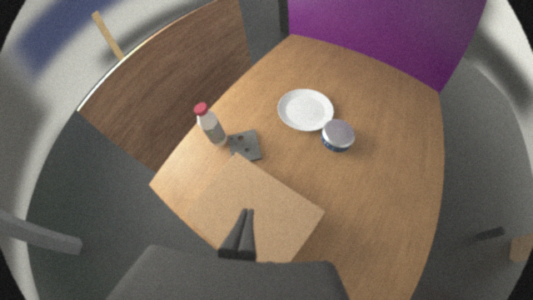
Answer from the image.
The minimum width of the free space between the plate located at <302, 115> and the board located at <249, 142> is 7cm.
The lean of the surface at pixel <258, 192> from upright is 90 degrees.
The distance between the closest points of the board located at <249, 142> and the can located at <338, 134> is 16cm.
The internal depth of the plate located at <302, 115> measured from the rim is 1cm.
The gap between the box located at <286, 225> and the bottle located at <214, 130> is 9cm.
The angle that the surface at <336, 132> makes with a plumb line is 90 degrees.
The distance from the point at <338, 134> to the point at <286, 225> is 25cm.
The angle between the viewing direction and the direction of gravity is 29 degrees.
